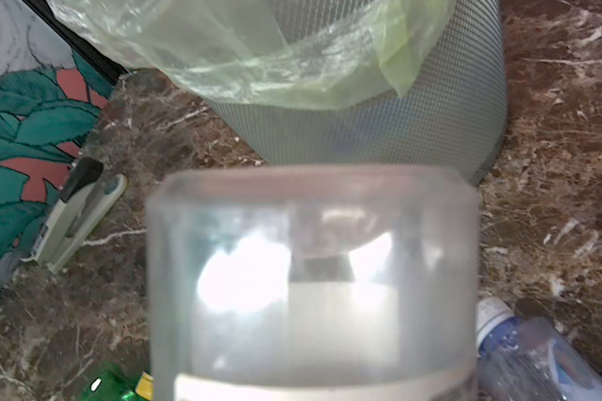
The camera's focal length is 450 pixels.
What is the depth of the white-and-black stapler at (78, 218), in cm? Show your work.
Physical size ≈ 14.8 cm
Edge pixels: (52, 270), (104, 167)
Size in pixels = √((104 − 52)² + (270 − 167)²) = 115 px
Distance from the camera = focal length × physical size / size in pixels = 450 × 14.8 / 115 = 57.9 cm
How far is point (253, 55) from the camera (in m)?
0.222
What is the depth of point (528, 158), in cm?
37.1
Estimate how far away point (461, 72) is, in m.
0.287
